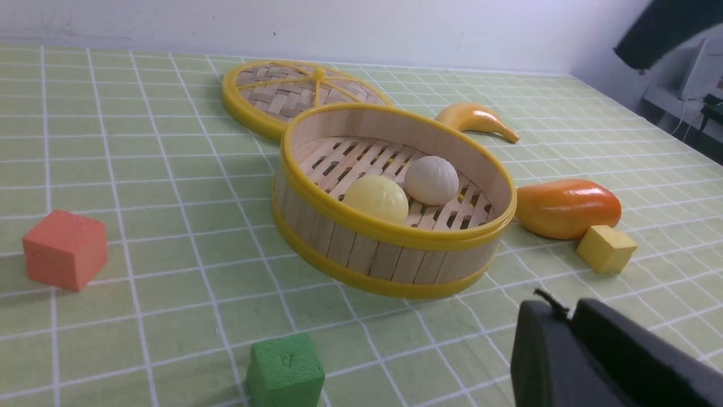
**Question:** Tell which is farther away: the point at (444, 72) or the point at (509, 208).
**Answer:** The point at (444, 72)

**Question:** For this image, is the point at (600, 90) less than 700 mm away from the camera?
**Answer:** No

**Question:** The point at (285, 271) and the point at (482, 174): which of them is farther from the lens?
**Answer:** The point at (482, 174)

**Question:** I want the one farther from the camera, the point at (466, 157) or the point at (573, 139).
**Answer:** The point at (573, 139)

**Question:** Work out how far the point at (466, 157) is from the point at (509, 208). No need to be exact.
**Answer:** 116 mm

